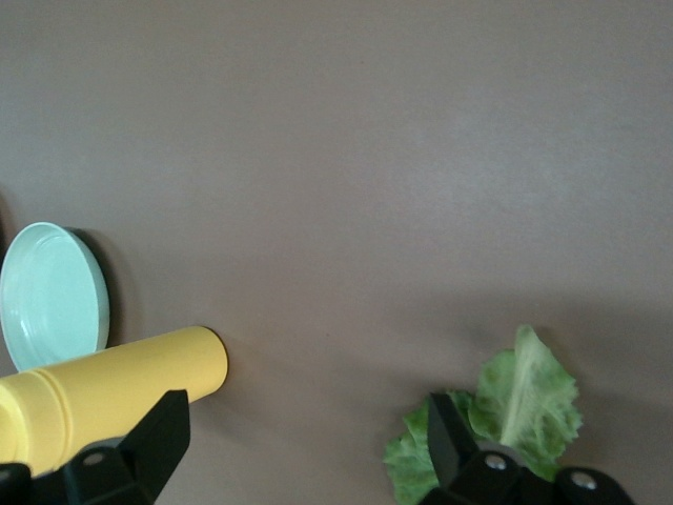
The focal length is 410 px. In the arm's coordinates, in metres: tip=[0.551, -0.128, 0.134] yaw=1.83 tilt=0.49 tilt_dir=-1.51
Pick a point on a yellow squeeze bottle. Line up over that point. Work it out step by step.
Yellow squeeze bottle: pixel (61, 407)
Spot straight below the gripper: (412, 334)
Offset right in the picture ~ -0.172 m
Offset up in the picture ~ -0.032 m
Picture right, in the arm's axes = (cos(yaw), sin(yaw)) = (cos(1.83), sin(1.83)) = (-0.256, 0.967)
Picture up, in the arm's axes = (-sin(yaw), cos(yaw)) = (-0.967, -0.256)
Move = offset right * picture right + offset up * picture up = -0.172 * (-0.256, 0.967) + (-0.032) * (-0.967, -0.256) = (0.075, -0.158) m
New position = tip + move = (0.551, -0.128) + (0.075, -0.158) = (0.626, -0.286) m
Distance to move = sqrt(0.075**2 + (-0.158)**2) = 0.175 m
Lined up before moving (within 0.02 m)? 0.175 >= 0.02, so no
